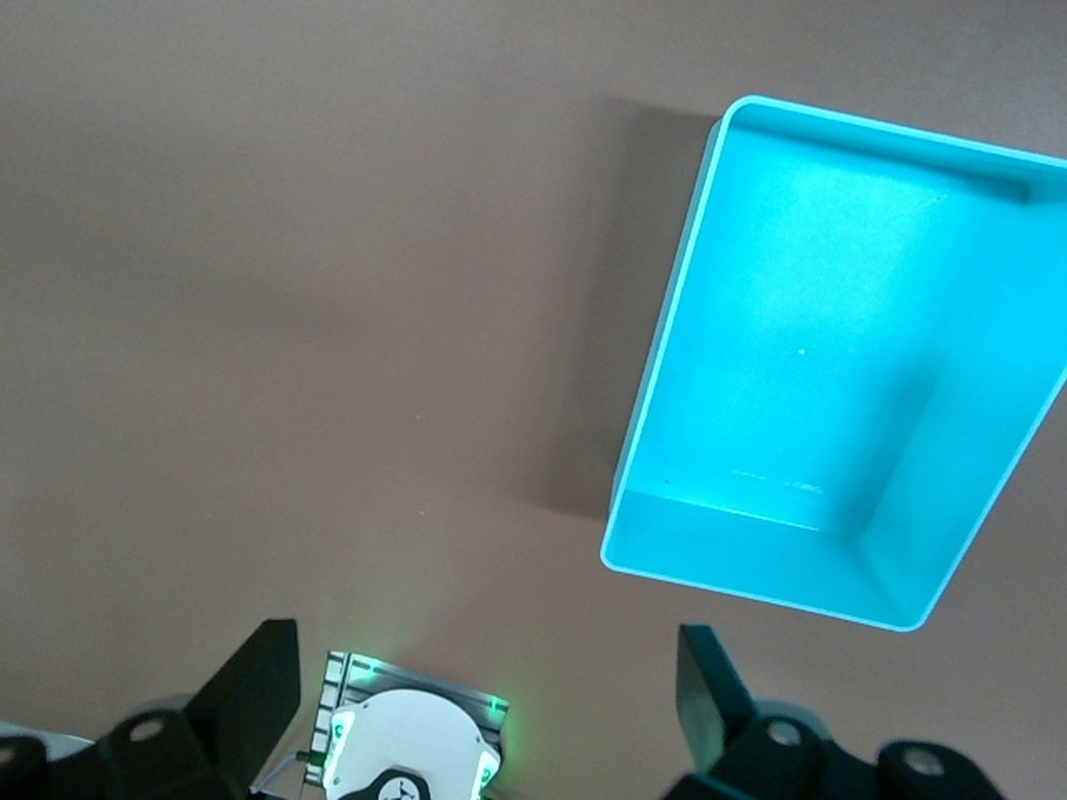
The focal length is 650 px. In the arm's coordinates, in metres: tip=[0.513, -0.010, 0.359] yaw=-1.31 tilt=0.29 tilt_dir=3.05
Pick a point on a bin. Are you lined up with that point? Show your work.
Bin: at (836, 352)
Going straight down, the gripper lands at: (568, 299)
Gap right in the picture ≈ 0.207 m
Gap up in the picture ≈ -0.036 m
Picture right, in the arm's axes = (cos(yaw), sin(yaw)) = (cos(-1.31), sin(-1.31)) = (0.258, -0.966)
Picture up, in the arm's axes = (-sin(yaw), cos(yaw)) = (0.966, 0.258)
Move = gap right · picture right + gap up · picture up = 0.207 · (0.258, -0.966) + (-0.036) · (0.966, 0.258) = (0.019, -0.209) m
New position = tip + move = (0.513, -0.010) + (0.019, -0.209) = (0.532, -0.219) m
Distance to move = √(0.019² + (-0.209)²) = 0.210 m
Lined up (within 0.02 m)? 0.210 ≥ 0.02, so no
